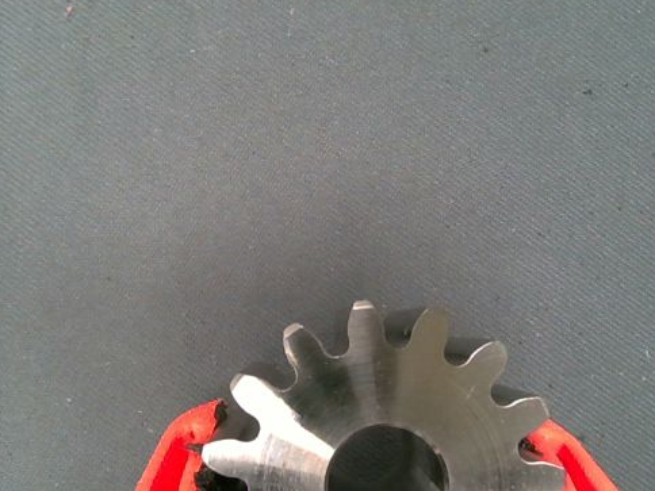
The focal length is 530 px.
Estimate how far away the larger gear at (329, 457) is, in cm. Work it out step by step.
Actual size ≈ 4.3 cm
Endpoints: (203, 457), (525, 457)
Apparent size = 525 − 203 = 322 px
Distance from the camera = focal length × actual size ÷ apparent size = 530 × 4.3 ÷ 322 = 7.1 cm
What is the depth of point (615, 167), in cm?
12.9
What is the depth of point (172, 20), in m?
0.121
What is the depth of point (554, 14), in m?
0.128
